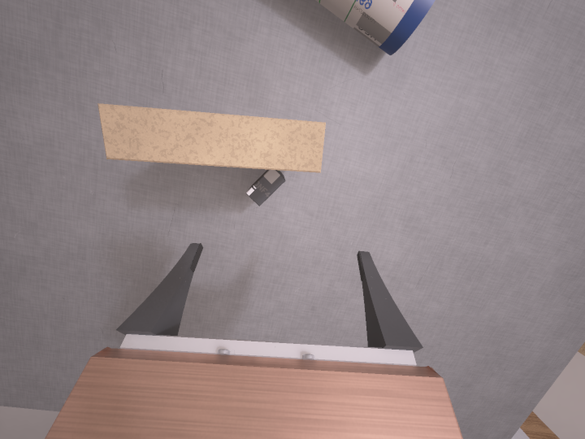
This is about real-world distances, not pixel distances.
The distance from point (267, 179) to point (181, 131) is 107 mm.
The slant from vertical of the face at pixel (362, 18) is 16 degrees.
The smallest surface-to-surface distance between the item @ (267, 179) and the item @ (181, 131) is 4 mm.
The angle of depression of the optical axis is 73 degrees.
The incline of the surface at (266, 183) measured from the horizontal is 0 degrees.
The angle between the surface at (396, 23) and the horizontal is 51 degrees.
